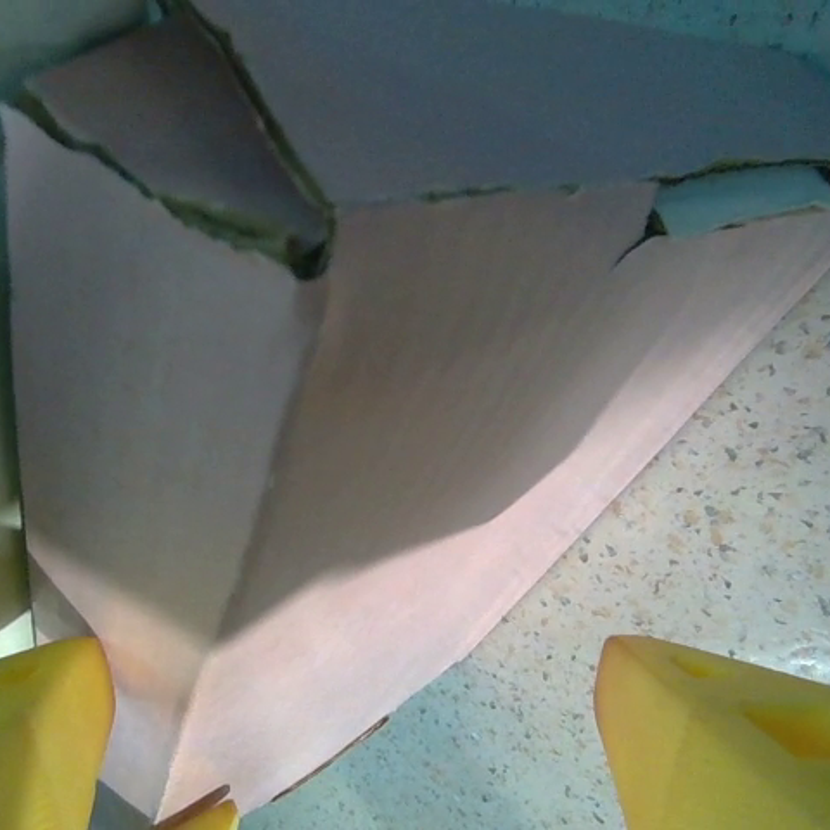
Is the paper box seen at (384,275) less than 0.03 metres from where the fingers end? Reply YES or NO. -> NO.
